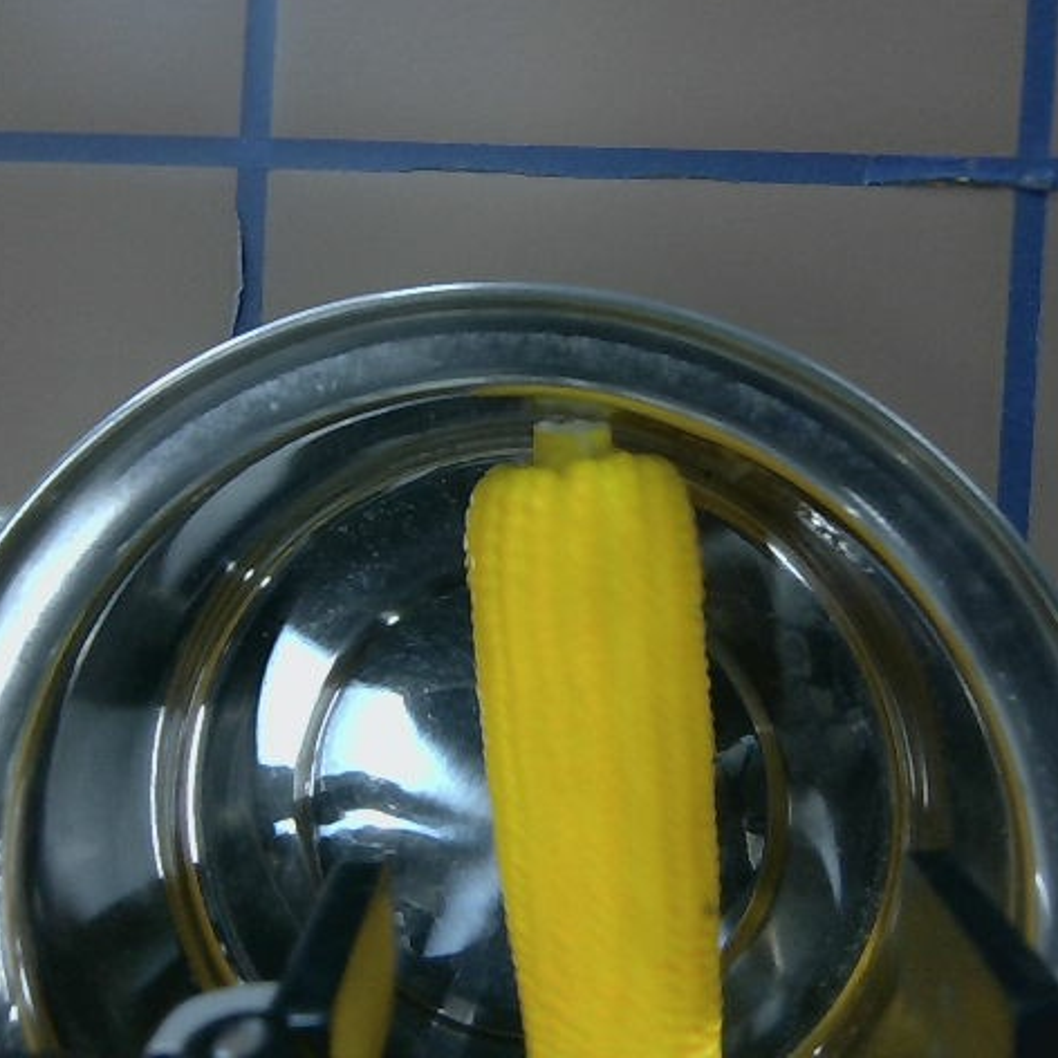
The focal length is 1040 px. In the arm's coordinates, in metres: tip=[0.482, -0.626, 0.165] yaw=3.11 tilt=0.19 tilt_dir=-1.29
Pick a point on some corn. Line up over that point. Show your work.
Corn: pixel (597, 745)
Going straight down, the gripper lands at: (641, 805)
Gap right in the picture ≈ -0.009 m
Gap up in the picture ≈ 0.014 m
Picture right, in the arm's axes = (cos(yaw), sin(yaw)) = (cos(3.11), sin(3.11)) = (-1.000, 0.032)
Picture up, in the arm's axes = (-sin(yaw), cos(yaw)) = (-0.032, -1.000)
Move = gap right · picture right + gap up · picture up = -0.009 · (-1.000, 0.032) + 0.014 · (-0.032, -1.000) = (0.009, -0.014) m
Goal = tip + move = (0.482, -0.626) + (0.009, -0.014) = (0.491, -0.640) m
Distance to move = √(0.009² + (-0.014)²) = 0.017 m
Lined up before the move (within 0.02 m)? 0.017 < 0.02, so yes
